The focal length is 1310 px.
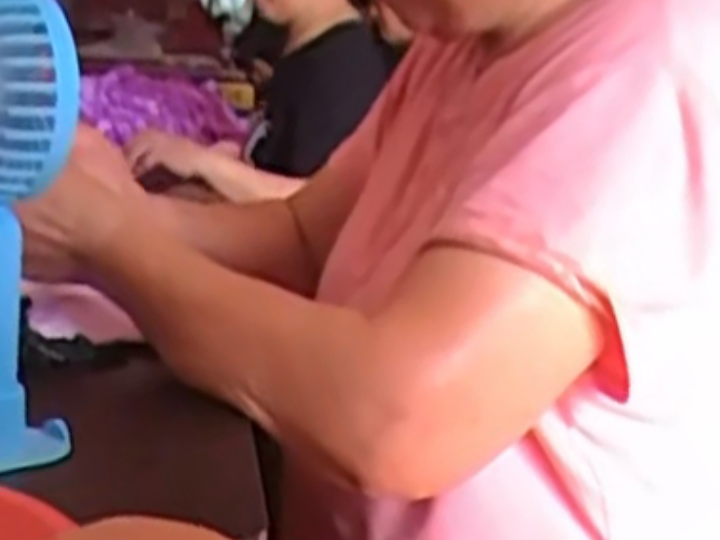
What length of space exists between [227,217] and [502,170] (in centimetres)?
39.5

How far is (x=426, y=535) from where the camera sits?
0.818 metres

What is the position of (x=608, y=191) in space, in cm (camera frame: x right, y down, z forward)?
(13.5, -4.3, 72.6)

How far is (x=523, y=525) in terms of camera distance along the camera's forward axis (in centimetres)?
80.8

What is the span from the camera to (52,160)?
0.565 metres

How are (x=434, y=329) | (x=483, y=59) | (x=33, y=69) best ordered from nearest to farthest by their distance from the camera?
1. (x=33, y=69)
2. (x=434, y=329)
3. (x=483, y=59)

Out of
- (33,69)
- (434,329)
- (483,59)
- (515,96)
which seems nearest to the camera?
(33,69)

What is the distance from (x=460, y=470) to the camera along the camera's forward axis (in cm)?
70.7

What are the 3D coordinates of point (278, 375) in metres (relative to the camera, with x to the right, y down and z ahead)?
(-0.043, 0.056, 0.690)

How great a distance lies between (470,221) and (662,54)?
0.482ft

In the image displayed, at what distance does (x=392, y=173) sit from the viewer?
0.970 m

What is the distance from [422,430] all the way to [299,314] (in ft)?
0.312

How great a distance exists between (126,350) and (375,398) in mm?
217

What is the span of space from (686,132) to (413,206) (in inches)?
9.38

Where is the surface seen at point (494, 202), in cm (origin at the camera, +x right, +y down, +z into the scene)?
(7.4, -3.7, 73.1)

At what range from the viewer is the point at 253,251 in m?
1.124

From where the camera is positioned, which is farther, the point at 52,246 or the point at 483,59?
the point at 483,59

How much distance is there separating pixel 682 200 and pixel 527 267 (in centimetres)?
10.0

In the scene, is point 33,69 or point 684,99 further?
point 684,99

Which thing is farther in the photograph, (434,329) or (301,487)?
(301,487)

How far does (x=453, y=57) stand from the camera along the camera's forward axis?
3.216ft

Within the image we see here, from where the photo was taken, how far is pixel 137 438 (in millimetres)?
735

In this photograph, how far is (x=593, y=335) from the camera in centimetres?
74.1
